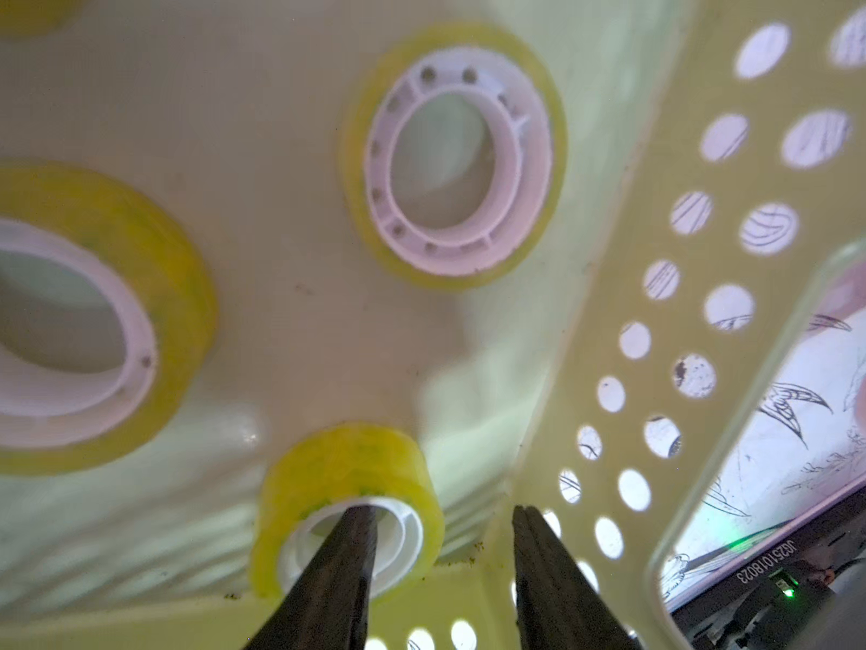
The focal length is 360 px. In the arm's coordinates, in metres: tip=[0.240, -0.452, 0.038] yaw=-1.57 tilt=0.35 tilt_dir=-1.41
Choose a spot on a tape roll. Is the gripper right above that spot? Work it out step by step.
Tape roll: pixel (360, 463)
Where the gripper would land: (445, 513)
Gap right in the image ≈ -0.020 m
Gap up in the image ≈ 0.020 m
Image right, in the arm's axes = (cos(yaw), sin(yaw)) = (cos(-1.57), sin(-1.57)) = (0.001, -1.000)
Image up, in the arm's axes = (-sin(yaw), cos(yaw)) = (1.000, 0.001)
Move = gap right × image right + gap up × image up = -0.020 × (0.001, -1.000) + 0.020 × (1.000, 0.001) = (0.020, 0.020) m
Target = tip + move = (0.240, -0.452) + (0.020, 0.020) = (0.260, -0.432) m
Length of the move = √(0.020² + 0.020²) = 0.028 m
Lined up (within 0.02 m)? 0.028 ≥ 0.02, so no
